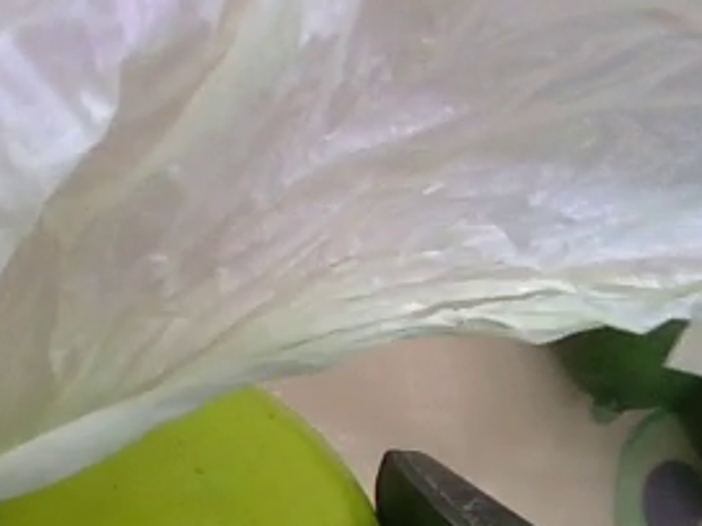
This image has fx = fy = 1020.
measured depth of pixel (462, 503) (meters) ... 0.121
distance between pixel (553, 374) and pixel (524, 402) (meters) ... 0.012
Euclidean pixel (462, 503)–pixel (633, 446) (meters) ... 0.163
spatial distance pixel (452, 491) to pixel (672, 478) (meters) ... 0.168
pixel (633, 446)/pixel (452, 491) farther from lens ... pixel (633, 446)
